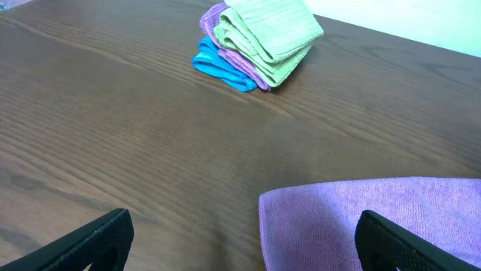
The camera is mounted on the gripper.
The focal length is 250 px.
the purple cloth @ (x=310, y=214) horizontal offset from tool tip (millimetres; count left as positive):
-56
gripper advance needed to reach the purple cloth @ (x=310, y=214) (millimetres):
80
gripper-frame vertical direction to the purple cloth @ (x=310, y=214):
down
